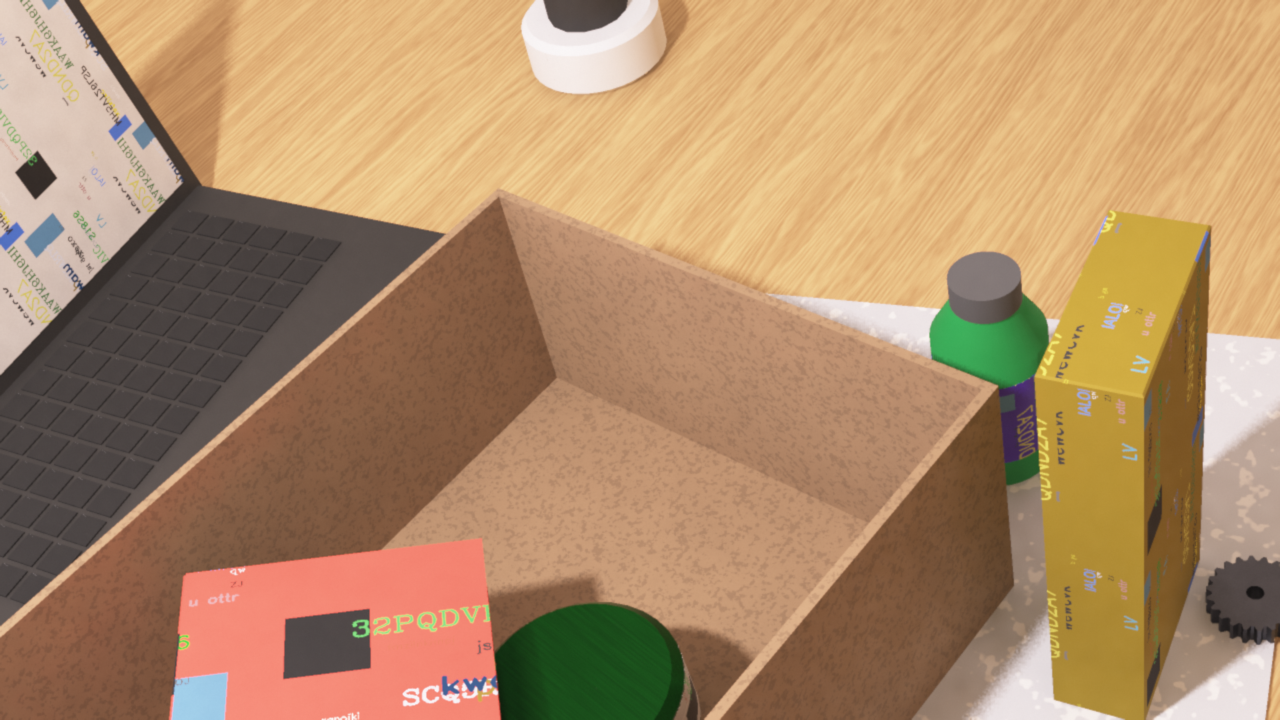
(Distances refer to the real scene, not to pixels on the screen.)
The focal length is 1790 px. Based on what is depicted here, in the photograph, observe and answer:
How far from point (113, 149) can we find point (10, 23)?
0.090 metres

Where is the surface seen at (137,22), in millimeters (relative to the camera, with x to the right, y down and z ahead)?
(-344, -231, 1225)

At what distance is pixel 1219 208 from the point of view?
88.8 centimetres

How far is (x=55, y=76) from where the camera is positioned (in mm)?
969

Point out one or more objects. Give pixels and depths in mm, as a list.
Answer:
- gear (1246, 599): 710 mm
- box (1124, 459): 587 mm

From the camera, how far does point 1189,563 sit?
71.4 centimetres

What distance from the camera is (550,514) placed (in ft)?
2.697

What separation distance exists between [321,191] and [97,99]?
5.29 inches

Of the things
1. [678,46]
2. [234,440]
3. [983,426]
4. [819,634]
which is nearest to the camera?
[819,634]

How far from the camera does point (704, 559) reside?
0.785m

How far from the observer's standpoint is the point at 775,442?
0.789m

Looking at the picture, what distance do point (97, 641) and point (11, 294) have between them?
1.003 ft

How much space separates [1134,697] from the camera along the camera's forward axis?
67.8 cm

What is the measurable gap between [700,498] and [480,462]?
113 mm

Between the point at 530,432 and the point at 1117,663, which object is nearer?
the point at 1117,663

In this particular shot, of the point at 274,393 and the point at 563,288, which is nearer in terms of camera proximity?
the point at 274,393

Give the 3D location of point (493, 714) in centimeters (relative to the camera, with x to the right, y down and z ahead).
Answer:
(-5.2, 12.6, 63.8)

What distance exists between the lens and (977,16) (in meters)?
1.041
